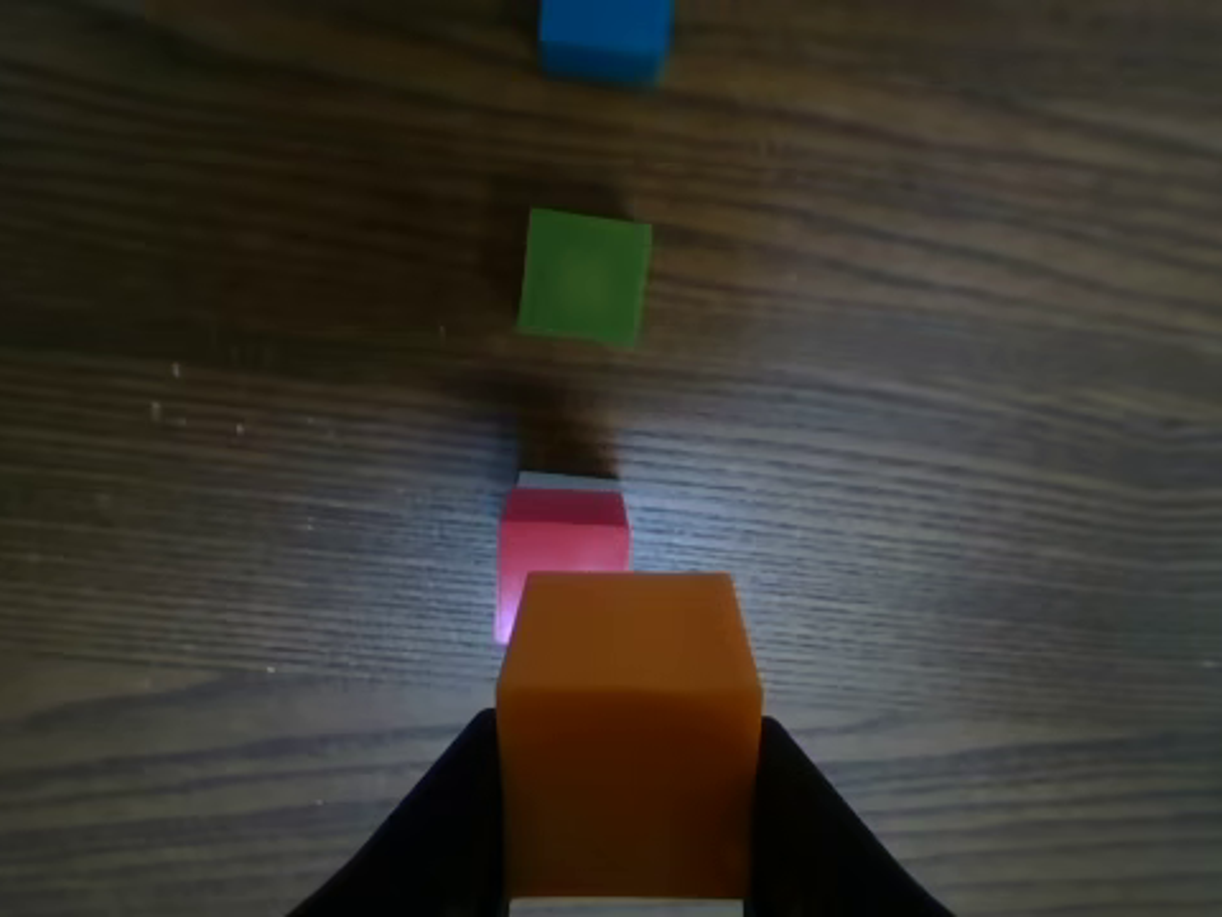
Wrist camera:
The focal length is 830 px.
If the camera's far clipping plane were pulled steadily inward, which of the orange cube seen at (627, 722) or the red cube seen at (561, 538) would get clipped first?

The red cube.

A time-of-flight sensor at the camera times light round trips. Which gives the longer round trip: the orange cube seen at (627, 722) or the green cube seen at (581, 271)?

The green cube.

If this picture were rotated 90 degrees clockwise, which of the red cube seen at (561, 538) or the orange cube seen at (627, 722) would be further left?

The orange cube.

